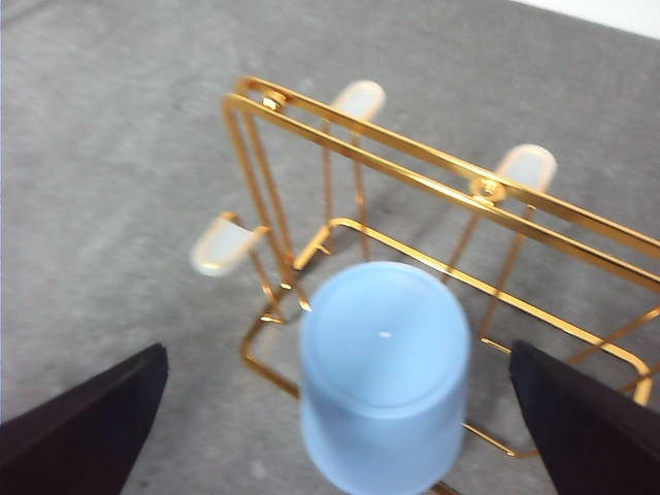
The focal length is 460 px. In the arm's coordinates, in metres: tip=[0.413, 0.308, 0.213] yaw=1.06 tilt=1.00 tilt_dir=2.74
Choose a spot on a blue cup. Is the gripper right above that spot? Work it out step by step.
Blue cup: pixel (386, 334)
Where the gripper would land: (355, 394)
Error right in the picture ≈ 0.011 m
Error up in the picture ≈ 0.019 m
Picture right, in the arm's axes = (cos(yaw), sin(yaw)) = (cos(1.06), sin(1.06)) = (0.489, 0.872)
Picture up, in the arm's axes = (-sin(yaw), cos(yaw)) = (-0.872, 0.489)
Move = error right × picture right + error up × picture up = 0.011 × (0.489, 0.872) + 0.019 × (-0.872, 0.489) = (-0.011, 0.019) m
Target = tip + move = (0.413, 0.308) + (-0.011, 0.019) = (0.402, 0.327) m
Length of the move = √((-0.011)² + 0.019²) = 0.022 m
Lined up (within 0.02 m)? 0.022 ≥ 0.02, so no
